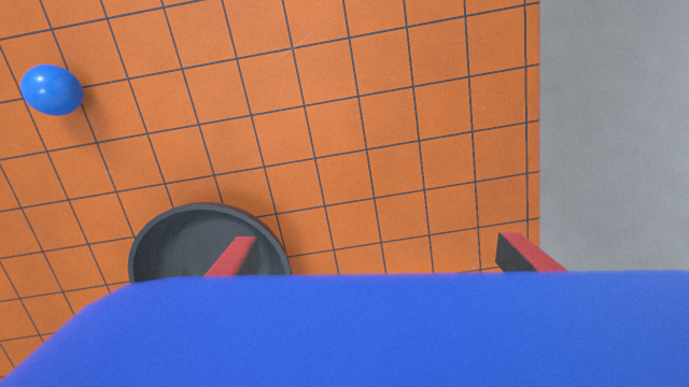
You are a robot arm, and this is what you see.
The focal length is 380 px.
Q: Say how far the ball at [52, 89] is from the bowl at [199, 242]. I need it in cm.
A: ~11.3cm
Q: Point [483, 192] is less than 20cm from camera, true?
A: Nope
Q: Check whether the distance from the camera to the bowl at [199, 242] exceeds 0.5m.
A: Nope
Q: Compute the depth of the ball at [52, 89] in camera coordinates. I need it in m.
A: The camera is 0.193m from the ball at [52, 89].
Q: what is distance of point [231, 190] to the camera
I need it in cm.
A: Roughly 23.7cm from the viewpoint.
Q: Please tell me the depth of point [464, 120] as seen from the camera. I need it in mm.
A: It's 222mm away.
